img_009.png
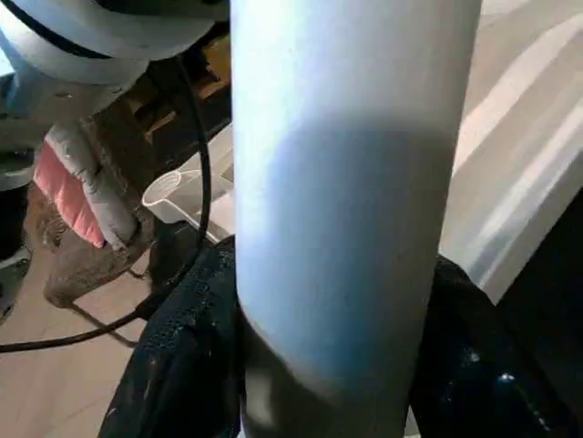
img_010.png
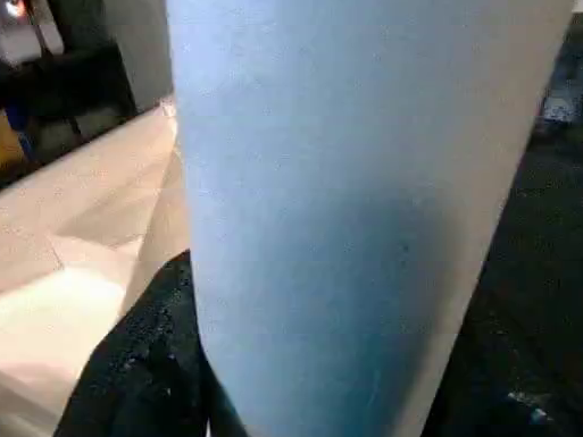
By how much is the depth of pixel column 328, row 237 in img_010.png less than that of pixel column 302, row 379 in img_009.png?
20 millimeters

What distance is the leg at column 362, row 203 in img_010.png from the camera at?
50 millimeters

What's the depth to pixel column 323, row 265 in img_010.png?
54 millimeters

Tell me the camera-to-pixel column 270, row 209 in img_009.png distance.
63 millimeters

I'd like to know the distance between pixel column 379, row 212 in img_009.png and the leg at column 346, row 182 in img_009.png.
8 millimeters

